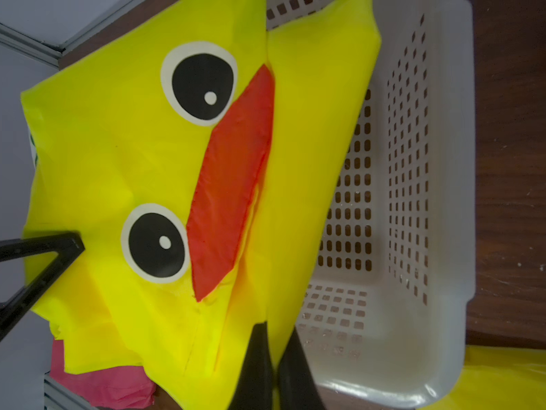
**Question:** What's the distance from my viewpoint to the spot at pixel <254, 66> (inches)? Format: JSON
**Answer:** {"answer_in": 4.7}

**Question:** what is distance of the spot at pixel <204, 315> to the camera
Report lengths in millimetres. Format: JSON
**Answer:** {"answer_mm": 145}

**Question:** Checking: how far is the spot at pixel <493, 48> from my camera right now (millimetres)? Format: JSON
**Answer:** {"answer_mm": 202}

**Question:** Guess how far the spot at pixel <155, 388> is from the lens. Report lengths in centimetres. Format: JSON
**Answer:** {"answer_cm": 34.8}

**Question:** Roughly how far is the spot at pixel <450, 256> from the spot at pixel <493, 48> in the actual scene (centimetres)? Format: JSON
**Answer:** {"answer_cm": 19.0}

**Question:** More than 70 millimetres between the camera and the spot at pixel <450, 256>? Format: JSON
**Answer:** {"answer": true}

